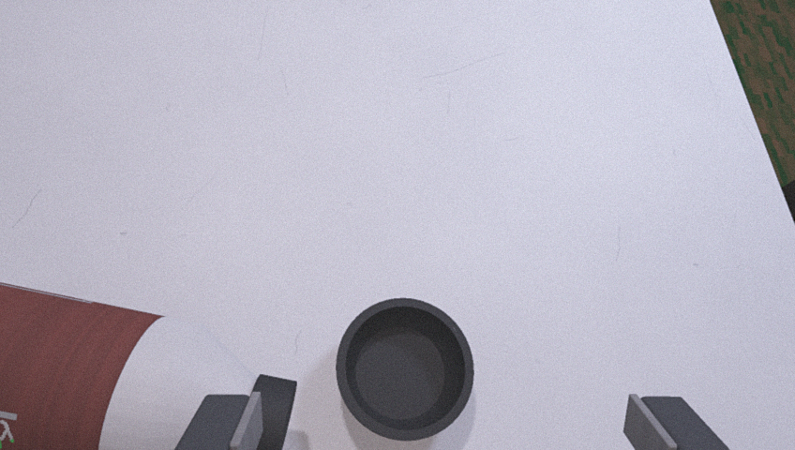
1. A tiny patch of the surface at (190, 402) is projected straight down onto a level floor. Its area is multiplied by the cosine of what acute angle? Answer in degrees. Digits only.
31
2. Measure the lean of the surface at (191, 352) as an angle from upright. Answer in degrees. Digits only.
45
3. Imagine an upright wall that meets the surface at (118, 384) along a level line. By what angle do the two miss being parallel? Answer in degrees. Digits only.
87
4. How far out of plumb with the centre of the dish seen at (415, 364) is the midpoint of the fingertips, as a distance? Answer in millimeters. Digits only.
23
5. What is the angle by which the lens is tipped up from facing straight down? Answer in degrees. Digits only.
27
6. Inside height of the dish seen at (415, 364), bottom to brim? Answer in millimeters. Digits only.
14
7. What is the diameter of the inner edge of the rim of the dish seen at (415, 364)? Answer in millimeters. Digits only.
48
